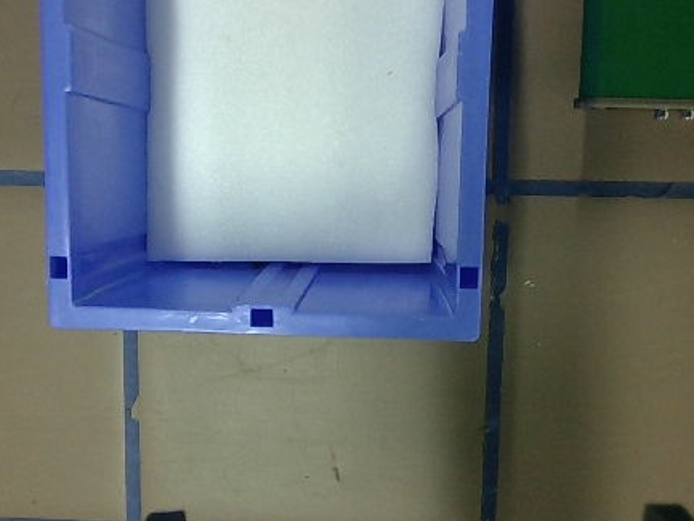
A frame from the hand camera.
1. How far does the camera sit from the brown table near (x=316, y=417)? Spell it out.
Forty-nine centimetres
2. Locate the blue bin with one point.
(x=93, y=114)
